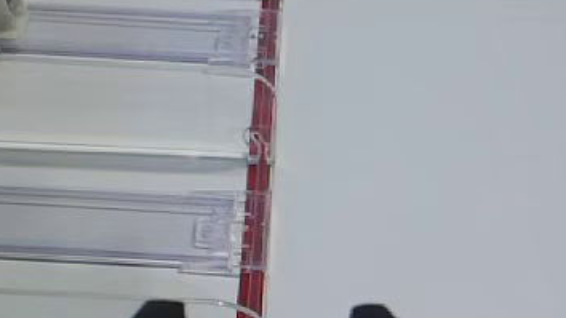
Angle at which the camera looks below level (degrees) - 51°
